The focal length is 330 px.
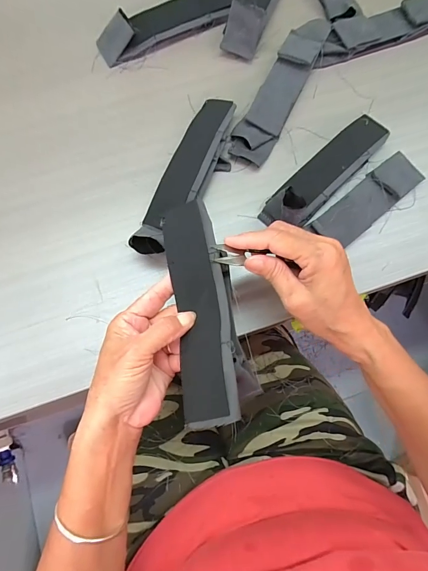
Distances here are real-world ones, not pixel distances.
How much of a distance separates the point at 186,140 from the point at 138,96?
102mm

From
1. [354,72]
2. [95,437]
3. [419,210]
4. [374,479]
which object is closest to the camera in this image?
[95,437]

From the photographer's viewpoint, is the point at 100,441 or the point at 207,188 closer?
the point at 100,441

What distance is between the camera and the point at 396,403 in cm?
27.2

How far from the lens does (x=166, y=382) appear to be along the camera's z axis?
11.27 inches

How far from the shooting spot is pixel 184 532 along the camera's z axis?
11.60 inches

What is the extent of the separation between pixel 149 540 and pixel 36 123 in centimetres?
48.5

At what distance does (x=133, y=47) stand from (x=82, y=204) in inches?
8.79

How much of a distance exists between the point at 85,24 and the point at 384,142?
1.360 feet

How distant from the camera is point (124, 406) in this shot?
0.819 feet

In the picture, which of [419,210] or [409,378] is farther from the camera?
[419,210]

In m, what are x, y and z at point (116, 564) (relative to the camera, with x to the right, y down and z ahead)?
(-0.076, 0.217, 0.257)

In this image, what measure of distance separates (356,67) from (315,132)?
0.117 m

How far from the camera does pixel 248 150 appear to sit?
400mm

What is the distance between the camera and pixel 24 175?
0.406 m

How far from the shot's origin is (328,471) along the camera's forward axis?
12.99 inches

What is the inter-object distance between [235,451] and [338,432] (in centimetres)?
12.5

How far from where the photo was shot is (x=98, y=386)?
0.828 feet

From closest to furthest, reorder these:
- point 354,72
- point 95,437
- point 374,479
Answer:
point 95,437, point 374,479, point 354,72

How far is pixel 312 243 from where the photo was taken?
0.255 metres

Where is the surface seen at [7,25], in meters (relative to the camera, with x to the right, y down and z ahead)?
(-0.268, -0.338, 0.430)

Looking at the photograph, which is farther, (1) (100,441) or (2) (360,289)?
(2) (360,289)

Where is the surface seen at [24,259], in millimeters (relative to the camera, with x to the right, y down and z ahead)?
(-215, -29, 375)
